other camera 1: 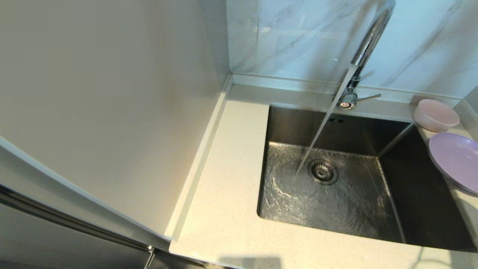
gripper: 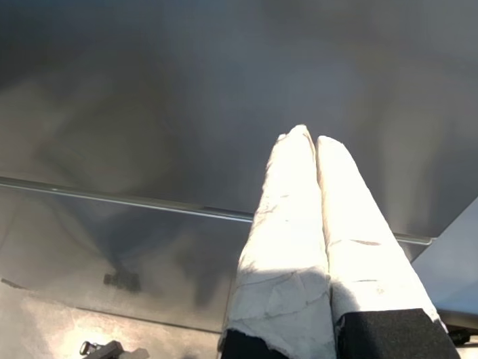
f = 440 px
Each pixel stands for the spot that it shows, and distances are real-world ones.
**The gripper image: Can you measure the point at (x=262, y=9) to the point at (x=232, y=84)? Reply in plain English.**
The distance is about 46 mm.

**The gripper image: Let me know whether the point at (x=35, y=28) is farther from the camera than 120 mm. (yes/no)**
Yes.

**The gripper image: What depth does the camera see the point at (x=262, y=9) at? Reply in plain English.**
The depth is 170 mm.

